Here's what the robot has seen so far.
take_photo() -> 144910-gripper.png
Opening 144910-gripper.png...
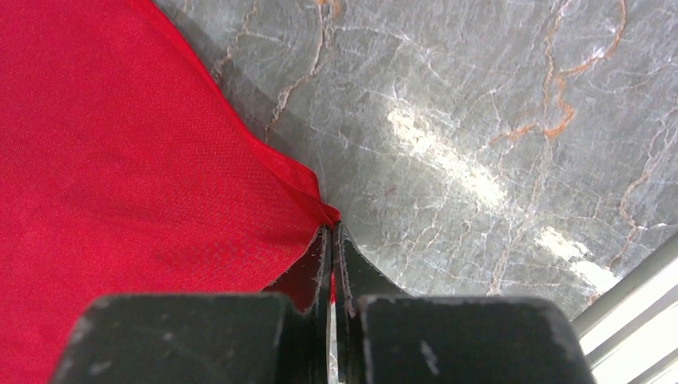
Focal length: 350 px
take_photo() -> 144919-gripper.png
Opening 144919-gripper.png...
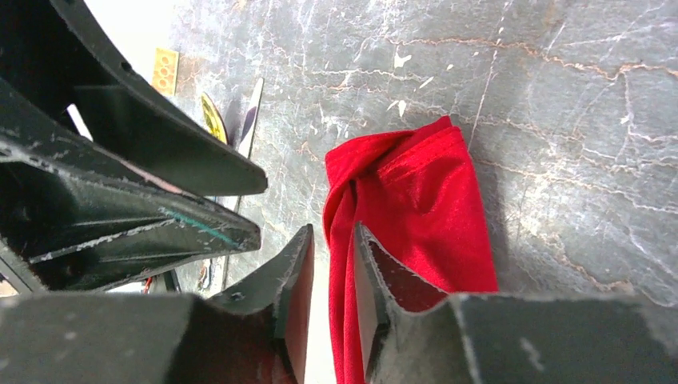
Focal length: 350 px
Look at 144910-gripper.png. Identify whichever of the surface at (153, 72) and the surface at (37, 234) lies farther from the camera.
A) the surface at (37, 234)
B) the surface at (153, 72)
A)
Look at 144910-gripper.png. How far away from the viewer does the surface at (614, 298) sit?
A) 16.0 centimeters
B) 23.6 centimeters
A)
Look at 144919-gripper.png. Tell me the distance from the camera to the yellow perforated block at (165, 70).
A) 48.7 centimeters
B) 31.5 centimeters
A)
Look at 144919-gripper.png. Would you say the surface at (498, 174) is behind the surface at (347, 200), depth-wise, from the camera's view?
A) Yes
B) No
B)
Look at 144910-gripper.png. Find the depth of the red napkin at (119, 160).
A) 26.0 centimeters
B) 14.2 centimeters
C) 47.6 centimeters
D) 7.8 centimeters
B)
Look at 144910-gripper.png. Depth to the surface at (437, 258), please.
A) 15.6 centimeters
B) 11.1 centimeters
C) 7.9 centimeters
A)
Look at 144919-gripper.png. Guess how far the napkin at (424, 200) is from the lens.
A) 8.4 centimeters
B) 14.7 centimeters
B)
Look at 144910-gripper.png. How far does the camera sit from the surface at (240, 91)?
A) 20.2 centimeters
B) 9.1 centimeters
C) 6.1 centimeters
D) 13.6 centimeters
D)
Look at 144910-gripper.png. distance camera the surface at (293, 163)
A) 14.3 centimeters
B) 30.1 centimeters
A)
